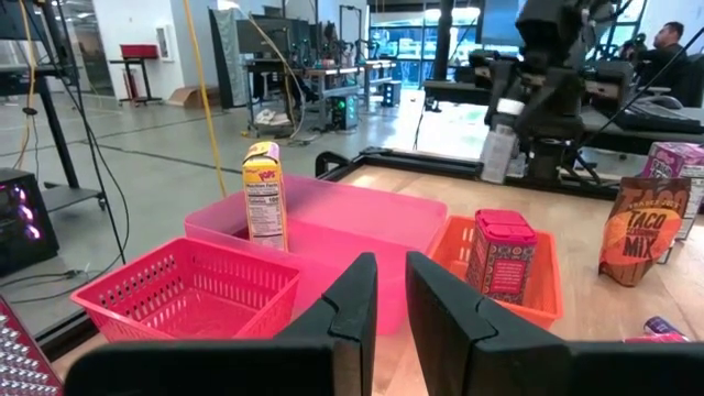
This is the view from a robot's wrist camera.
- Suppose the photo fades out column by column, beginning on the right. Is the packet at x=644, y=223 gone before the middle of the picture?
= yes
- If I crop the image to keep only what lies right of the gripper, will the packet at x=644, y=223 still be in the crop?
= yes
